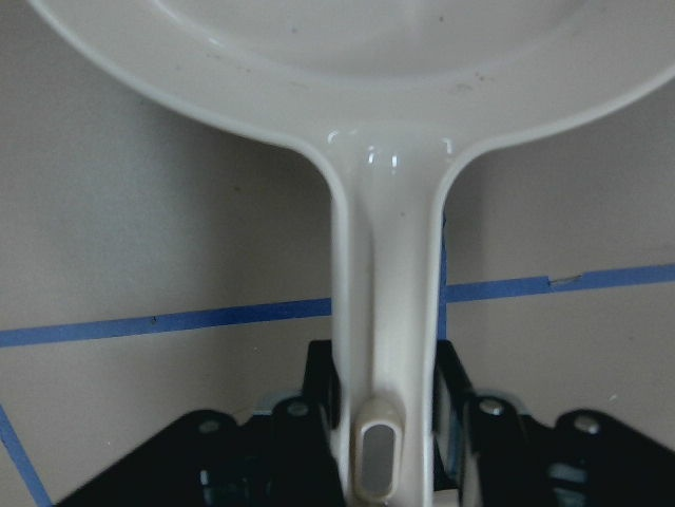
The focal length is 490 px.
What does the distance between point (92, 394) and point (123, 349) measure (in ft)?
0.122

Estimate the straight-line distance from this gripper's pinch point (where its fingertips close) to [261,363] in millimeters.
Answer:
115

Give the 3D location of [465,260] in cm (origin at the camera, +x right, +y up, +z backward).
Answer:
(5.6, -0.4, -23.4)

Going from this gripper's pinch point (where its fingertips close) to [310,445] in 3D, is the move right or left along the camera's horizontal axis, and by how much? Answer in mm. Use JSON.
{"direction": "left", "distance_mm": 19}

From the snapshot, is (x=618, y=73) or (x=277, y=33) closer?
(x=618, y=73)

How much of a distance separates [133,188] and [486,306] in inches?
6.86

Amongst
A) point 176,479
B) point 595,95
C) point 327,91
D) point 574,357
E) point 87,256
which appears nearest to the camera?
point 176,479

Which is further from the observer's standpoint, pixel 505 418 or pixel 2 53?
pixel 2 53

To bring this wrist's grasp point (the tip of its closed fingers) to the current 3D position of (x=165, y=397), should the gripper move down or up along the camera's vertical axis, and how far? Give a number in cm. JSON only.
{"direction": "down", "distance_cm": 4.0}

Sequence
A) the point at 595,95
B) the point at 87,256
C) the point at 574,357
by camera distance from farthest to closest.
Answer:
the point at 574,357 → the point at 87,256 → the point at 595,95

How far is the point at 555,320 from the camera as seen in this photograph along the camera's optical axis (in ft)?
0.820

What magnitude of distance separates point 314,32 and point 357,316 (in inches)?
4.12

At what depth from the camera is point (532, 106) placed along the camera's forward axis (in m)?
0.146

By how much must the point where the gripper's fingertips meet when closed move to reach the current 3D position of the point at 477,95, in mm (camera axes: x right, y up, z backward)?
(32, 90, -5)

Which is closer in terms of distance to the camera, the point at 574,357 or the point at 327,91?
the point at 327,91

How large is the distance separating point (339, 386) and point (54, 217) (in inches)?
6.13

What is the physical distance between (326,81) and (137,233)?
4.39 inches

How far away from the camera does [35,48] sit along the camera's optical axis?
190 millimetres

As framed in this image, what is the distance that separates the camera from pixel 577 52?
0.159 m

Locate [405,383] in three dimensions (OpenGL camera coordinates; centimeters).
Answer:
(1.8, -4.1, -15.4)

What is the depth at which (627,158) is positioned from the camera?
214 mm

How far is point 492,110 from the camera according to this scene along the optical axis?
15.2cm

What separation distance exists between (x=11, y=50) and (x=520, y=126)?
191 millimetres

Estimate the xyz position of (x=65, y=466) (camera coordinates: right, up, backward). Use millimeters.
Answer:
(-163, -125, -286)

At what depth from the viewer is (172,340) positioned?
0.250 metres

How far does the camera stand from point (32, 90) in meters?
0.197

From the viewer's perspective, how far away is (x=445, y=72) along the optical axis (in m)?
0.181
